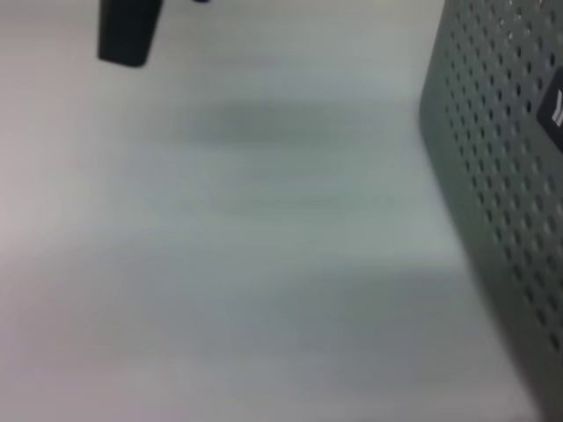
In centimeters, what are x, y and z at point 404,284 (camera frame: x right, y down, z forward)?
(5.7, 3.4, 25.7)

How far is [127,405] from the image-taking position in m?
0.21

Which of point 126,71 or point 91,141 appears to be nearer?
point 91,141

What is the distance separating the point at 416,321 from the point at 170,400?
113 millimetres

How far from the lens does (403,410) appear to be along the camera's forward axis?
0.22 m

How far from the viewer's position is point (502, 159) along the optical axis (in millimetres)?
220

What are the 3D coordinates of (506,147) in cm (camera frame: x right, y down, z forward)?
(9.0, -2.7, 22.0)

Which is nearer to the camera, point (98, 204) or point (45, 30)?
point (98, 204)

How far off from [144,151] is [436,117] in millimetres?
166

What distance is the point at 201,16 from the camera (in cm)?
40.1

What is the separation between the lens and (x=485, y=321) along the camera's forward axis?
9.69 inches

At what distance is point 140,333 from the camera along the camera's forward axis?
0.770ft

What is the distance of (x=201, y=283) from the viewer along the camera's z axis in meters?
0.25

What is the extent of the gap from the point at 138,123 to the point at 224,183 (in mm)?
72

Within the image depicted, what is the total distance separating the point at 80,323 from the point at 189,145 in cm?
12.1

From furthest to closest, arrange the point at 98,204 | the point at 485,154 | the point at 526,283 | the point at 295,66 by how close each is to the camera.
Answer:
the point at 295,66
the point at 98,204
the point at 485,154
the point at 526,283

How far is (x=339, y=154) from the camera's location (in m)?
0.31
